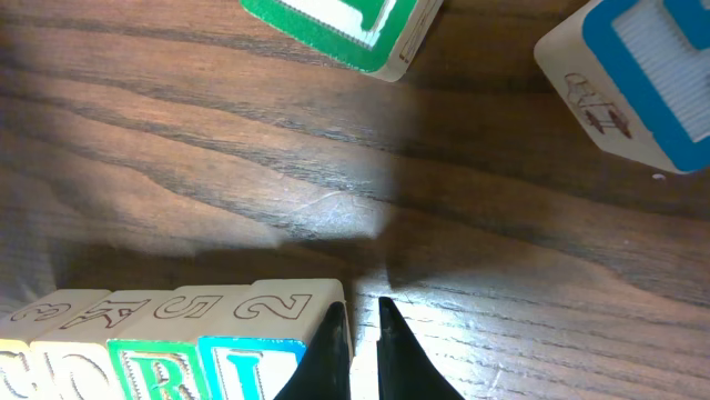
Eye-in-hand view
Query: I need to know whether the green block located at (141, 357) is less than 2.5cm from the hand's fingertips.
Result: no
